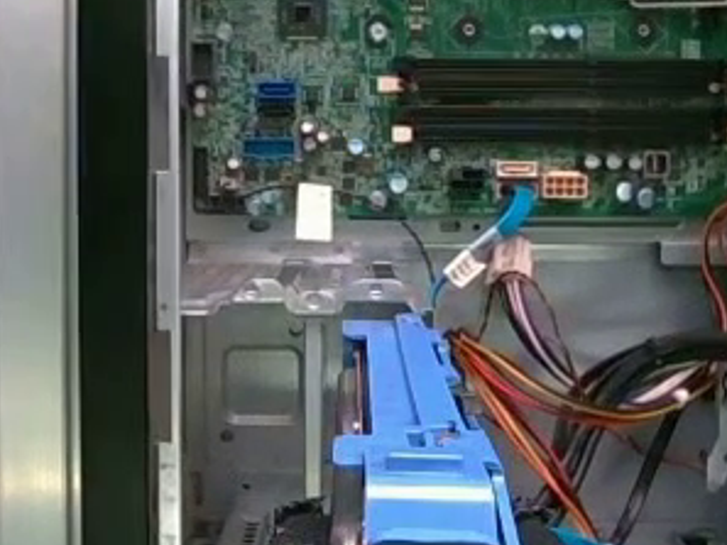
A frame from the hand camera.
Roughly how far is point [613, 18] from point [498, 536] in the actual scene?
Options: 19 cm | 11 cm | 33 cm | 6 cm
33 cm
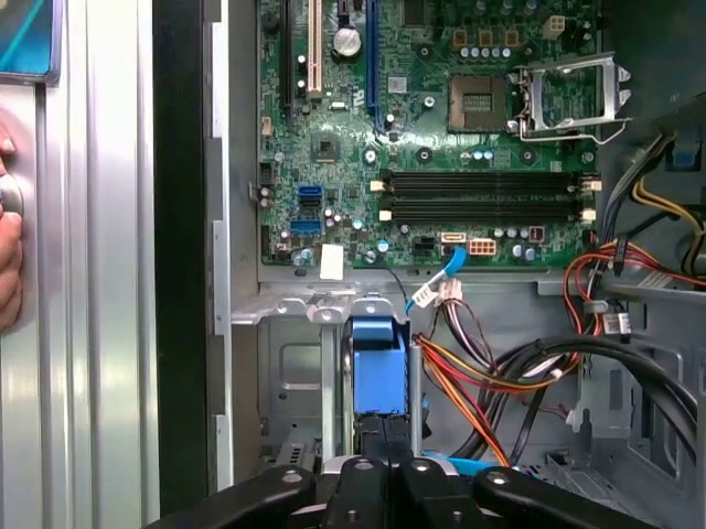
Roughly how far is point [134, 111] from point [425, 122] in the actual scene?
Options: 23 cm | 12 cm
23 cm
